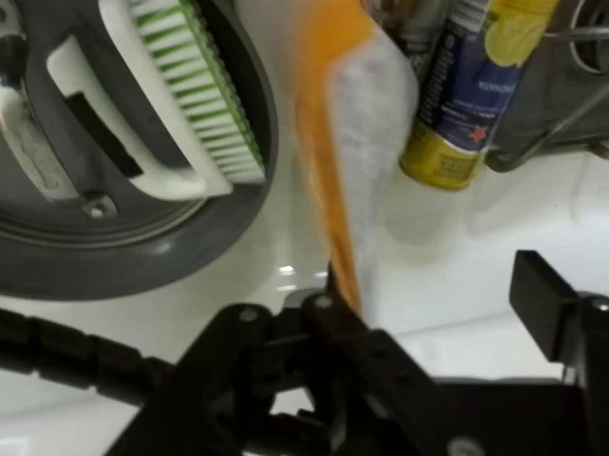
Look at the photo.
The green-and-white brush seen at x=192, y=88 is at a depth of 197 mm.
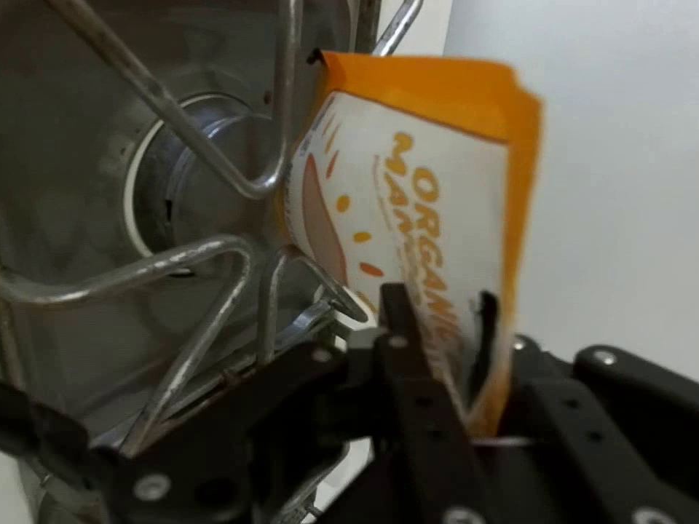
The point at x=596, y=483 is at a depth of 77 mm.
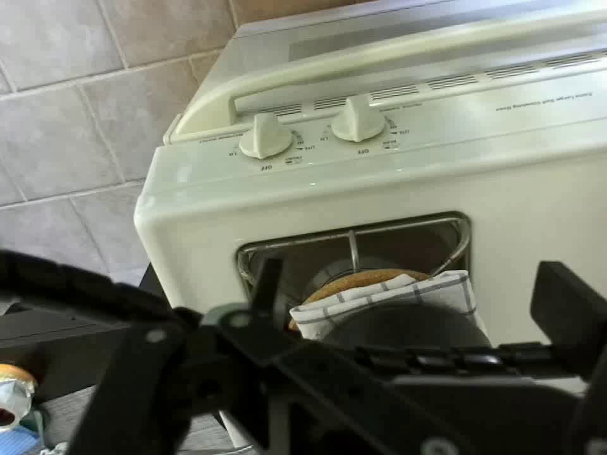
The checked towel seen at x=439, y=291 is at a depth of 365 mm.
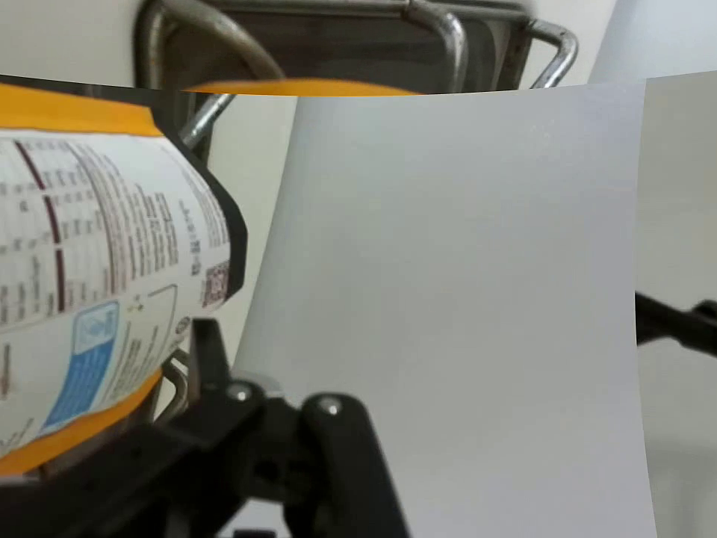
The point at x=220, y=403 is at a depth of 109 mm.
